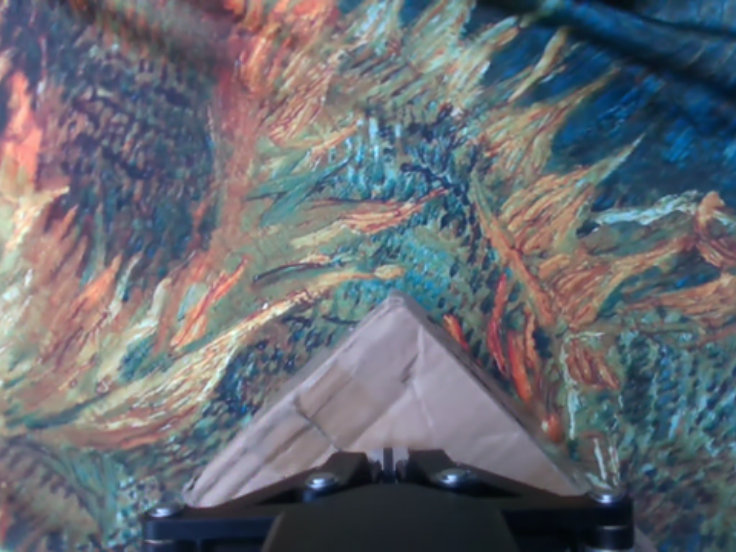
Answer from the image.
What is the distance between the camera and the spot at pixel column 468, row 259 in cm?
~38.9 centimetres

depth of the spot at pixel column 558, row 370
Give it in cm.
~38.9 centimetres

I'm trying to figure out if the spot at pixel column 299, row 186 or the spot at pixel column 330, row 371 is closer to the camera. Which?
the spot at pixel column 330, row 371

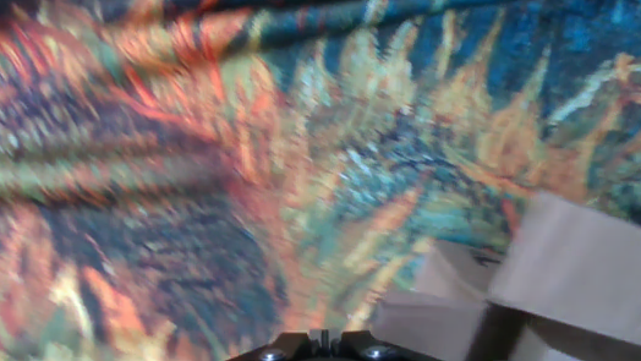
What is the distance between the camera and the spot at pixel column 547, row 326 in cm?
~38.9 centimetres

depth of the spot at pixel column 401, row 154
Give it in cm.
~38.4 centimetres

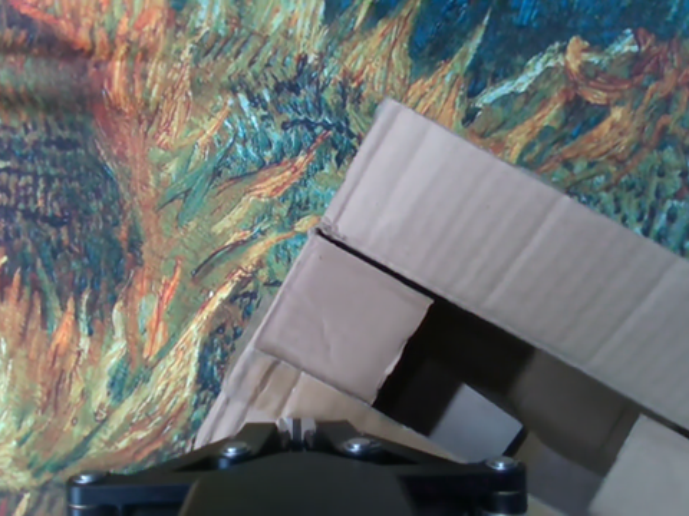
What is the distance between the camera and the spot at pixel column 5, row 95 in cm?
~37.7 centimetres

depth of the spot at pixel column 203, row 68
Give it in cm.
~37.7 centimetres

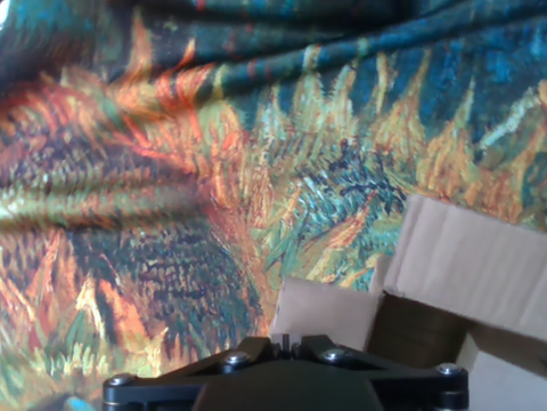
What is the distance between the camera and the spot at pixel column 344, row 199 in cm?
~41.6 centimetres

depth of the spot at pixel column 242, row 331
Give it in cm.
~44.0 centimetres

